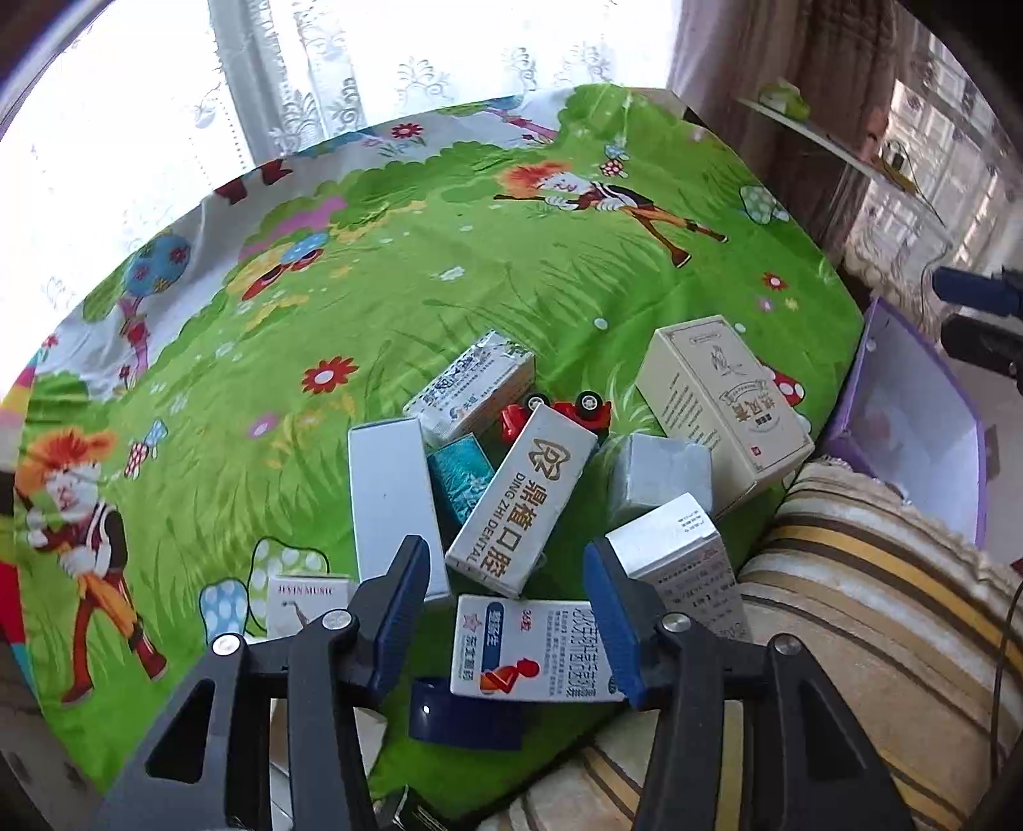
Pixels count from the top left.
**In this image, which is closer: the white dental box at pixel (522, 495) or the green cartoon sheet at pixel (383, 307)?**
white dental box

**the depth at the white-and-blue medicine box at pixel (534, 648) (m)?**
0.132

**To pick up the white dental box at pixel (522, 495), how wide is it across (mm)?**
30

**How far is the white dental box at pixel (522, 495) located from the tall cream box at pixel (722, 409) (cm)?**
10.5

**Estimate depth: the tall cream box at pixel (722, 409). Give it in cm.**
16.8

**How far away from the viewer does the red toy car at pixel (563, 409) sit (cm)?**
18.7

